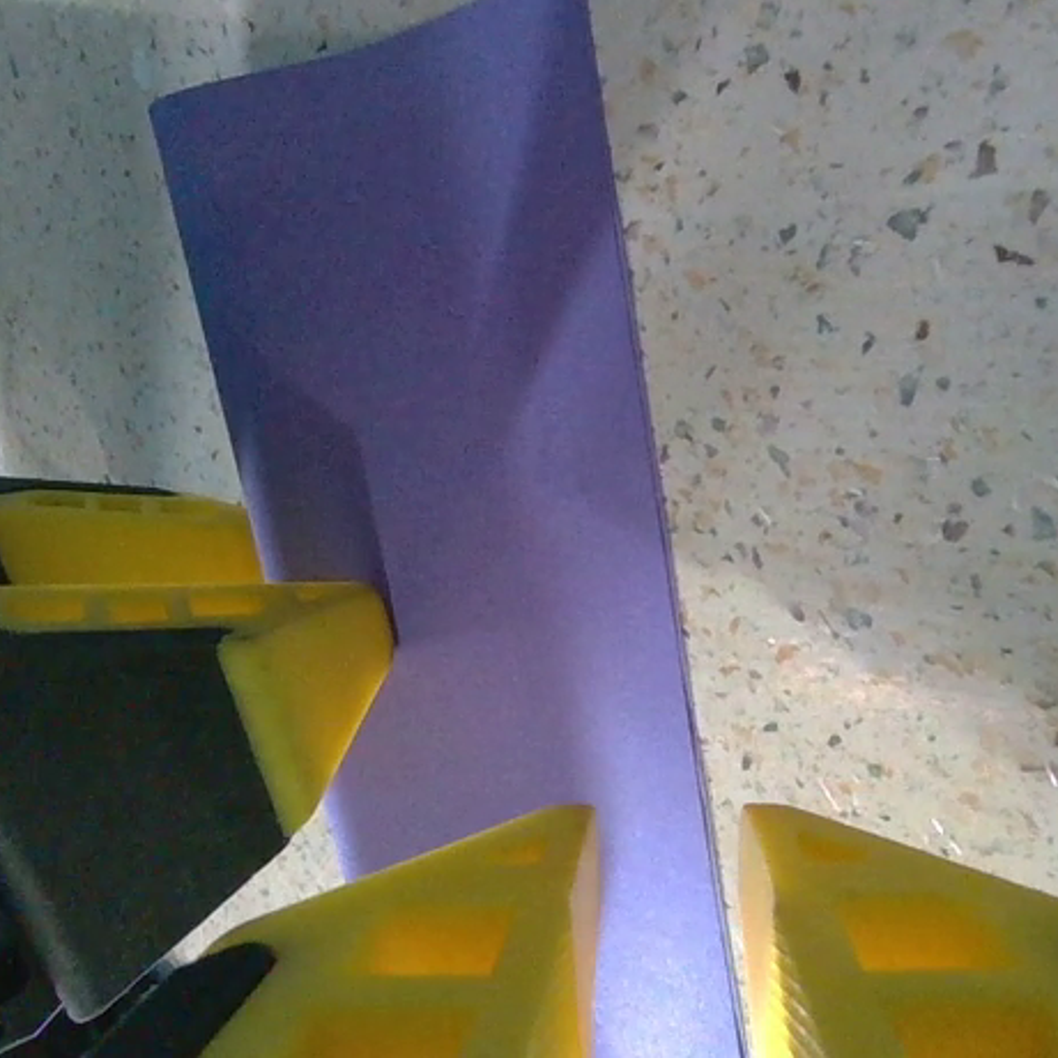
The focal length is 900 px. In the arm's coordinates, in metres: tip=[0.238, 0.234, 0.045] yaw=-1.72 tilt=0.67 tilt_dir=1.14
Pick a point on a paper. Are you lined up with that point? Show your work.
Paper: pixel (445, 369)
Going straight down, the gripper lands at: (835, 707)
Offset right in the picture ≈ -0.072 m
Offset up in the picture ≈ 0.042 m
Picture right, in the arm's axes = (cos(yaw), sin(yaw)) = (cos(-1.72), sin(-1.72)) = (-0.149, -0.989)
Picture up, in the arm's axes = (-sin(yaw), cos(yaw)) = (0.989, -0.149)
Move = offset right × picture right + offset up × picture up = -0.072 × (-0.149, -0.989) + 0.042 × (0.989, -0.149) = (0.052, 0.065) m
Target = tip + move = (0.238, 0.234) + (0.052, 0.065) = (0.290, 0.299) m
Length of the move = √(0.052² + 0.065²) = 0.083 m
Lined up (within 0.02 m)? 0.083 ≥ 0.02, so no
